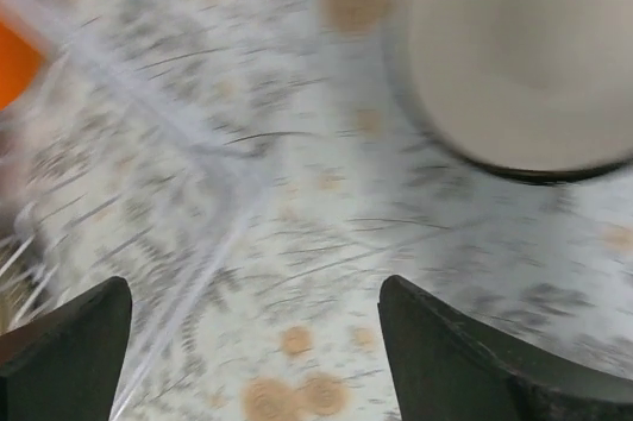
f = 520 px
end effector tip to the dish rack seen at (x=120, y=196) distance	248 mm
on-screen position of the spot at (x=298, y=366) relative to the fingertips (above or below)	below
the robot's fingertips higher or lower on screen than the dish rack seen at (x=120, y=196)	lower
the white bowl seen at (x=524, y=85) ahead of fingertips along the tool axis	74 mm
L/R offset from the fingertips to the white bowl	right by 97 mm
